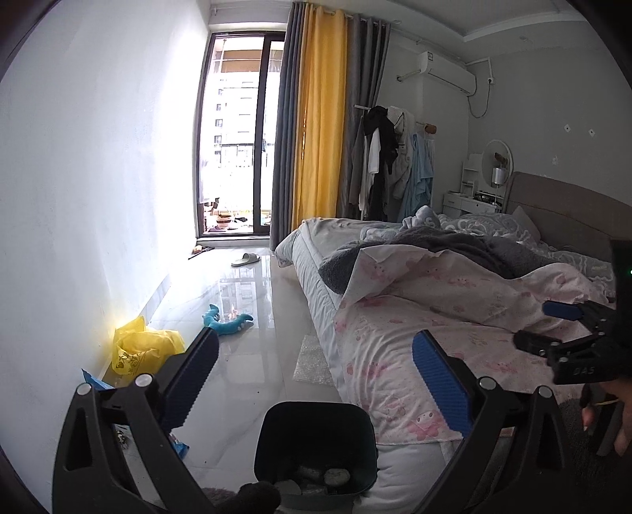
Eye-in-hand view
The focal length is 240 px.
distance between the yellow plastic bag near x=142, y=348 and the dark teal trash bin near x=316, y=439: 0.7 m.
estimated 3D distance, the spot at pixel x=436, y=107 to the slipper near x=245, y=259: 2.6 m.
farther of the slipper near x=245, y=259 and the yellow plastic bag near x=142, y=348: The slipper.
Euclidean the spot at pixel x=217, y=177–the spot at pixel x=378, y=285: 2.3 m.
